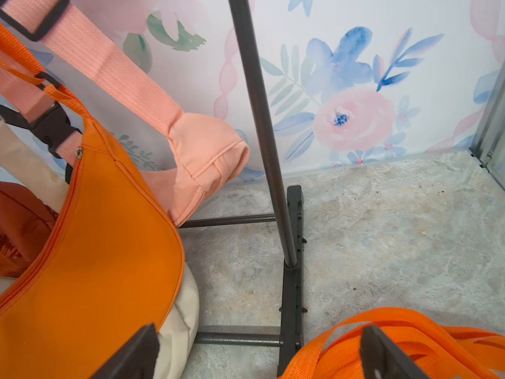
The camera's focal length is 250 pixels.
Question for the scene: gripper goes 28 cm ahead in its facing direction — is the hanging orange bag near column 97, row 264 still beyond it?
no
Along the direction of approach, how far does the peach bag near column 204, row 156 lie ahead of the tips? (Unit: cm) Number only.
19.9
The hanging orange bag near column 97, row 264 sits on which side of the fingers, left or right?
left
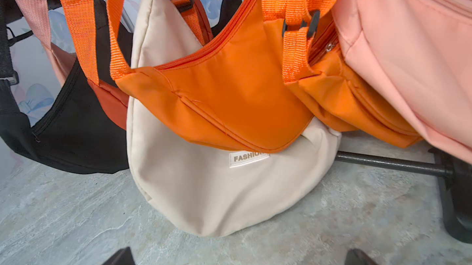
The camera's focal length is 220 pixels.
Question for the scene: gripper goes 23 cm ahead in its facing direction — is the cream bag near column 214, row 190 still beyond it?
no
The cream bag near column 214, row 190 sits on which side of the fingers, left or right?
left
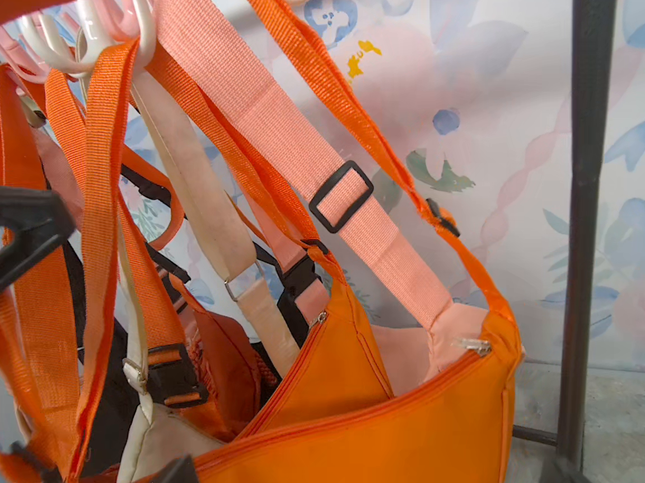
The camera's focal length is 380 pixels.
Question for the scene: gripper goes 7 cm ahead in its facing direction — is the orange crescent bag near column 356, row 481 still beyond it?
yes
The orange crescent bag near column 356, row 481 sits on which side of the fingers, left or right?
left
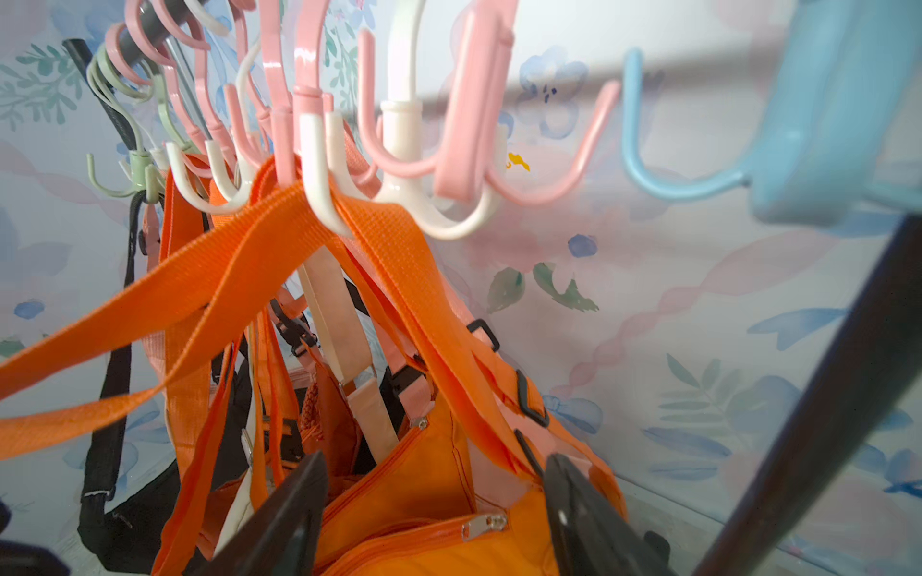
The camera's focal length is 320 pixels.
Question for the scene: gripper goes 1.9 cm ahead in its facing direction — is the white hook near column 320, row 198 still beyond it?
yes
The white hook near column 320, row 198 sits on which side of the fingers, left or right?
left
